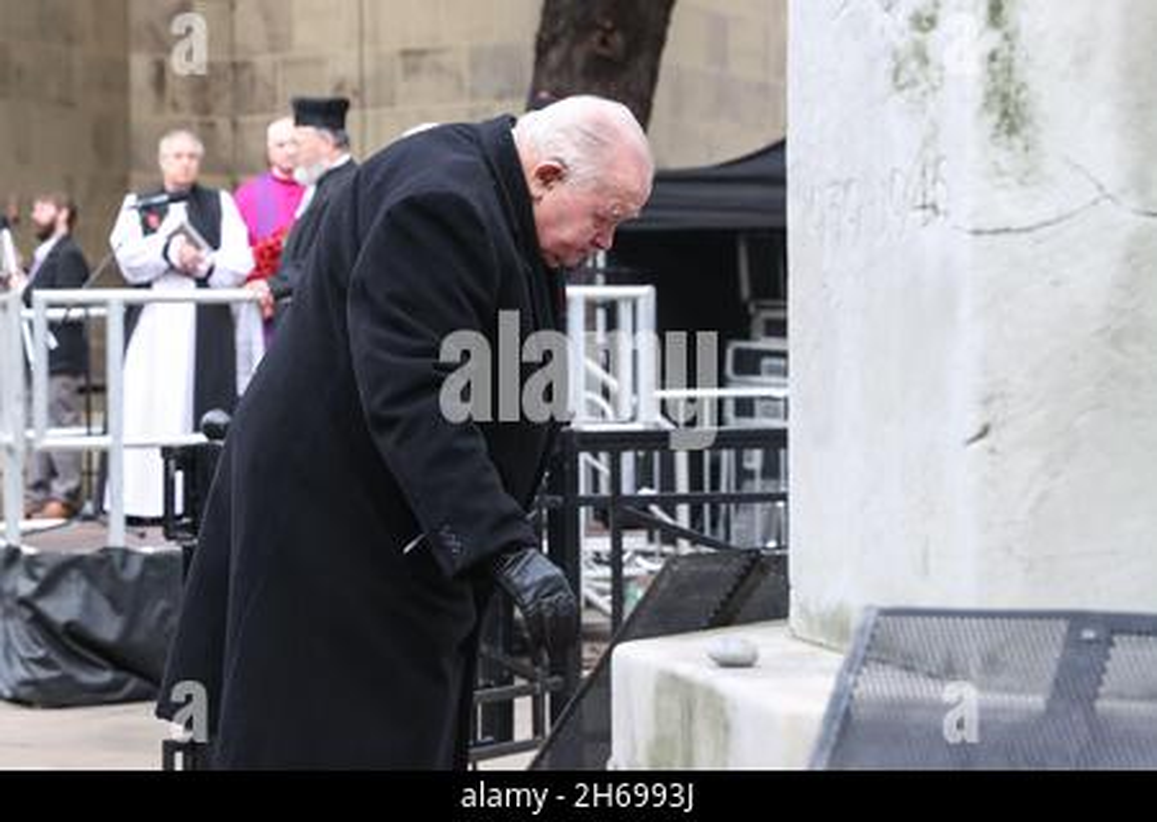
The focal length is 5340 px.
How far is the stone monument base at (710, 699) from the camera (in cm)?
765.6
